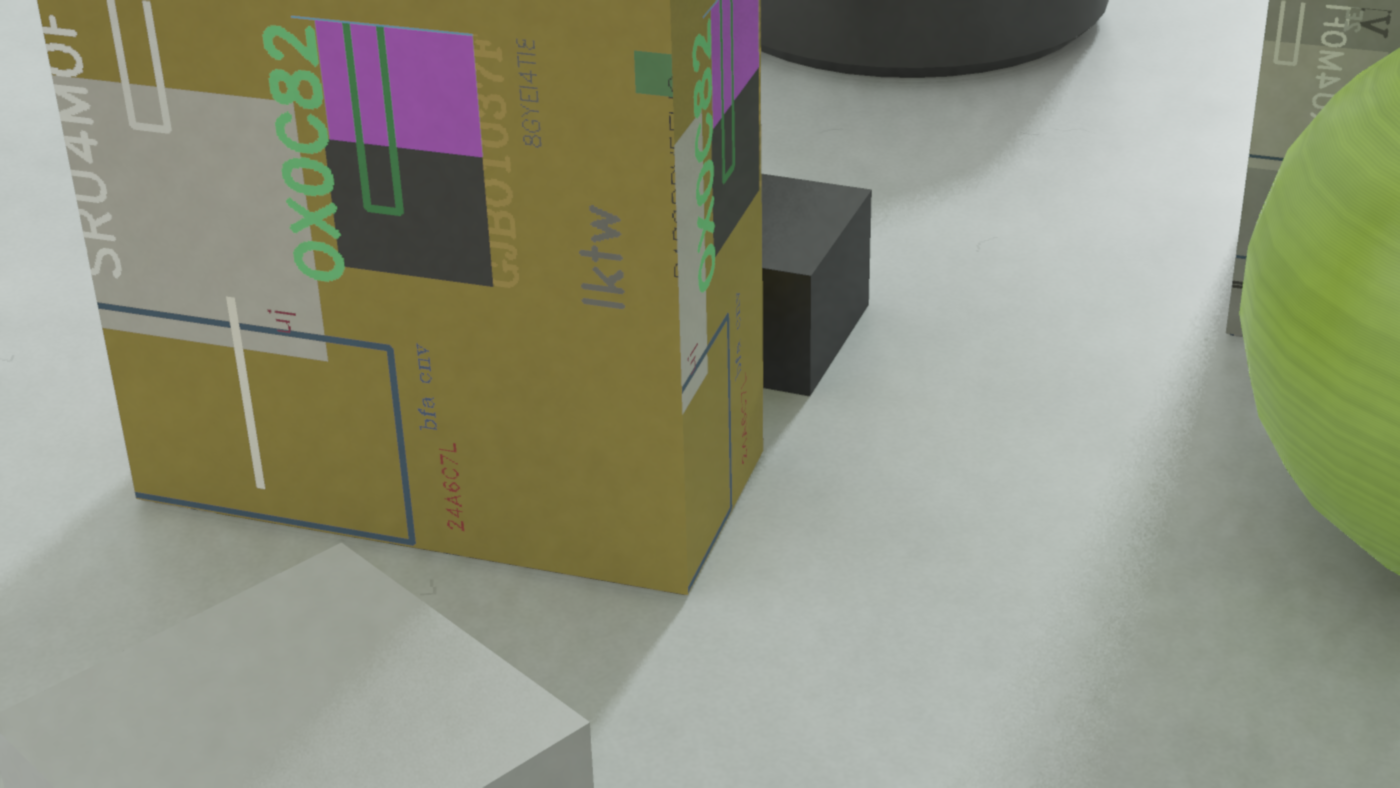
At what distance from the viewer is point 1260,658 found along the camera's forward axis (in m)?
0.27

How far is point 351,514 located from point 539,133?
0.07 m

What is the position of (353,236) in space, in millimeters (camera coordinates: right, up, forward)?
(-46, 21, 273)

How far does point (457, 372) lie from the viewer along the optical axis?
279 millimetres

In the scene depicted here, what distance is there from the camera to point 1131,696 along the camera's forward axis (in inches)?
10.53

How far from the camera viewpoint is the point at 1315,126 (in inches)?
10.72

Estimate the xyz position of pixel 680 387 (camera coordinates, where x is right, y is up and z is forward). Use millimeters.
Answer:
(-3, 1, 269)

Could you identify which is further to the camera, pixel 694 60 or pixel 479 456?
pixel 479 456

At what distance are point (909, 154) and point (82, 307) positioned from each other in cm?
16.1

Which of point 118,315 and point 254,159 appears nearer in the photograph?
point 254,159

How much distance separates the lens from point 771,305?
32.6 centimetres

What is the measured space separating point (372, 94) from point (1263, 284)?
0.385 feet

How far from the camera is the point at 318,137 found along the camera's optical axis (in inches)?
10.48

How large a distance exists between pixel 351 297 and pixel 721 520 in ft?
0.20

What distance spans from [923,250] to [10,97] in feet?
0.67

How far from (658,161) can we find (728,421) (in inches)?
2.11

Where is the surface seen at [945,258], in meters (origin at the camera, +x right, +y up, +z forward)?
(0.044, 0.024, 0.372)

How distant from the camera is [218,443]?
29.9 cm

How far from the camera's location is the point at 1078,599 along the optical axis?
0.28 metres

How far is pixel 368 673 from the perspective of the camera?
0.21 m
